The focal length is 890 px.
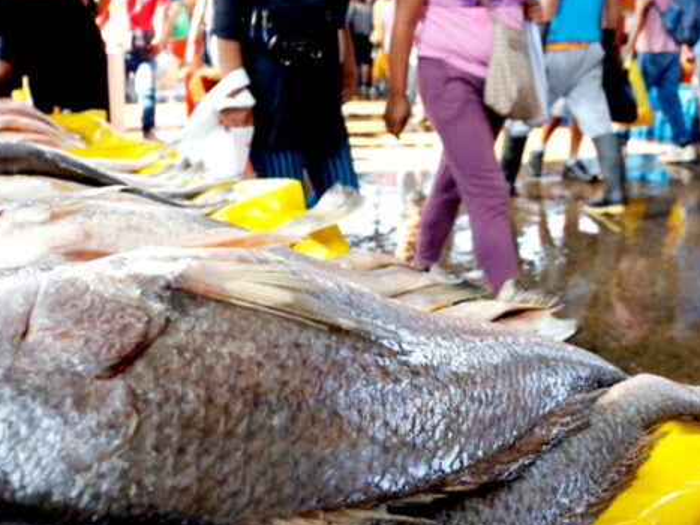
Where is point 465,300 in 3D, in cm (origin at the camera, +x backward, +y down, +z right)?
(-164, 7, 21)

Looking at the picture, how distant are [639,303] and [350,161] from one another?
1.80 metres

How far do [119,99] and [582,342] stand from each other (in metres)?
7.51

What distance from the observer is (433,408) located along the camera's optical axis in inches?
42.0

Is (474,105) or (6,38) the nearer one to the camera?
(474,105)

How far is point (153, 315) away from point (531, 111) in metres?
3.19

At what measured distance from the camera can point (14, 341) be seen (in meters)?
0.89

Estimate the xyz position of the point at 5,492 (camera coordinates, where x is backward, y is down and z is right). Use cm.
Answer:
(-82, 21, -32)

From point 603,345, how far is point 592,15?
125 inches

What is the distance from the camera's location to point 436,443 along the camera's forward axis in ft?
3.45

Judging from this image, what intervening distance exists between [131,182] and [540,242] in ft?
12.5

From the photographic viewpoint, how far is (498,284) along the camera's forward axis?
156 inches

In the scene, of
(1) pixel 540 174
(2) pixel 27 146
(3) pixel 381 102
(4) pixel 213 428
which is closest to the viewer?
(4) pixel 213 428

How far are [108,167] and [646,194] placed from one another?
5951 mm

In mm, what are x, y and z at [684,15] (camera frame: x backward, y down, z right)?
(-9703, -2685, 3640)

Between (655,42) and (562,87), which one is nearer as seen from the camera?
(562,87)

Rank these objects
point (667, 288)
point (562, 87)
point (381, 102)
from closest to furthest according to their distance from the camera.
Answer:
1. point (667, 288)
2. point (562, 87)
3. point (381, 102)

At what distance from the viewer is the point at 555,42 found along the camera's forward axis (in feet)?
20.9

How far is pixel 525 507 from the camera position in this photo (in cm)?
111

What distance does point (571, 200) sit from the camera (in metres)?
7.52

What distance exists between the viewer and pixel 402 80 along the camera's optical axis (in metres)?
4.02

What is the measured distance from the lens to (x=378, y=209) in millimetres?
7203
